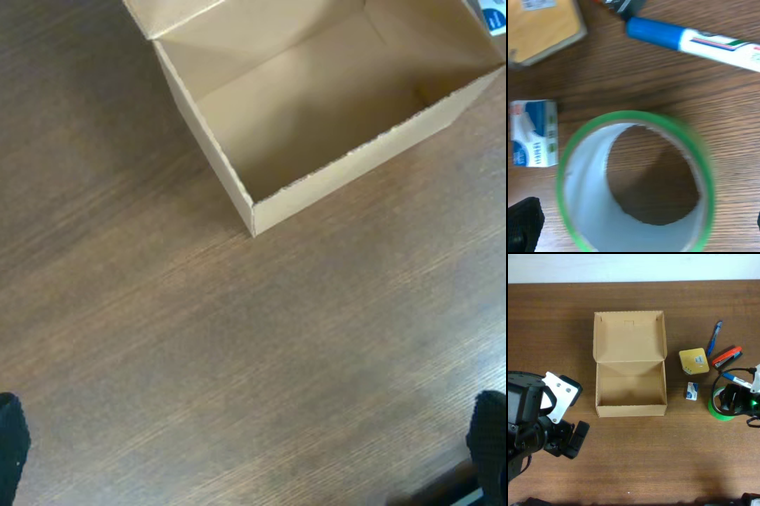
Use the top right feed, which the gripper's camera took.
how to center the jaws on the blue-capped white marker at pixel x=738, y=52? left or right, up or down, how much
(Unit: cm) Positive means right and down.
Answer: [+5.1, -5.5]
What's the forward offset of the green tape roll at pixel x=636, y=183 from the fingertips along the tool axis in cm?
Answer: 6.5
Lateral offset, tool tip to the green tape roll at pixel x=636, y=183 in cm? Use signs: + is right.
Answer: -1.2
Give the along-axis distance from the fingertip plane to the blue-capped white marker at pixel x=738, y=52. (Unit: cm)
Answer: 6.9
